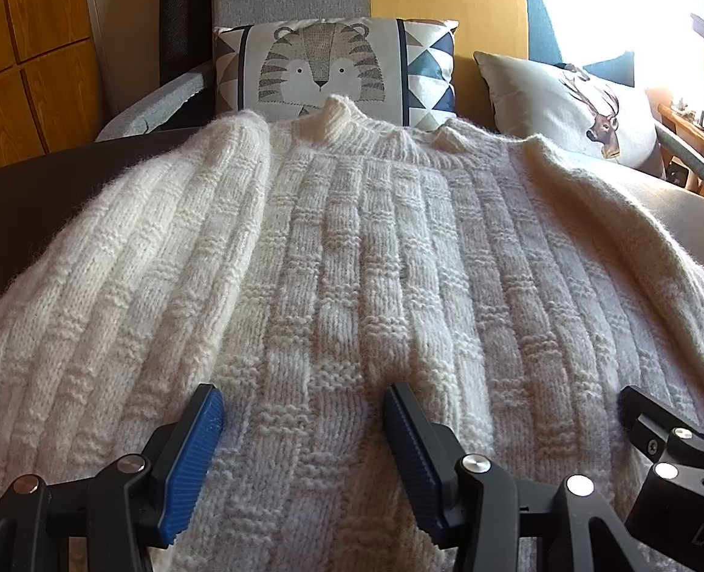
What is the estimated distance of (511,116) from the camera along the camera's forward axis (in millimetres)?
658

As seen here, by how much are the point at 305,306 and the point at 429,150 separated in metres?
0.172

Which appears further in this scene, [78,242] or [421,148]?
[421,148]

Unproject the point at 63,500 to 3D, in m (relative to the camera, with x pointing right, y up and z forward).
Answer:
(-0.062, -0.049, 0.054)

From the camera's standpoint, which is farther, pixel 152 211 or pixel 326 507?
pixel 152 211

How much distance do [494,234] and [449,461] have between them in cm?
13.6

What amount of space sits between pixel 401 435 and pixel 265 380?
5.1 cm

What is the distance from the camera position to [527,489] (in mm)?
72

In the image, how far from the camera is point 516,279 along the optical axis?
160 millimetres

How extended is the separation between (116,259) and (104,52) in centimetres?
131.7

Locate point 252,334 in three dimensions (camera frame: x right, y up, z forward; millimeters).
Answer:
(-37, -18, 136)

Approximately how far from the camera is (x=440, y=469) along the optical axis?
7.6 centimetres

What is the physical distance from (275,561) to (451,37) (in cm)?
86.0

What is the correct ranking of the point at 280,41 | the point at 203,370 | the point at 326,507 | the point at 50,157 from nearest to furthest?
the point at 326,507 → the point at 203,370 → the point at 50,157 → the point at 280,41

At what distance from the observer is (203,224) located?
0.165 meters

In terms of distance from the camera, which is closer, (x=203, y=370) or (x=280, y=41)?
(x=203, y=370)

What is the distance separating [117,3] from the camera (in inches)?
30.48

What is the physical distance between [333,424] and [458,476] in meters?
0.048

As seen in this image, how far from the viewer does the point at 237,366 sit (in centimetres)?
12.5

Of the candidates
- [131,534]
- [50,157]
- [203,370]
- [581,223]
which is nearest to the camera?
[131,534]

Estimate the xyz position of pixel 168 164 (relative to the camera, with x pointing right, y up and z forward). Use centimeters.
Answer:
(-9.8, 6.7, 17.8)

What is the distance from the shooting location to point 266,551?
0.081m

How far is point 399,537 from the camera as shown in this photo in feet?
0.283
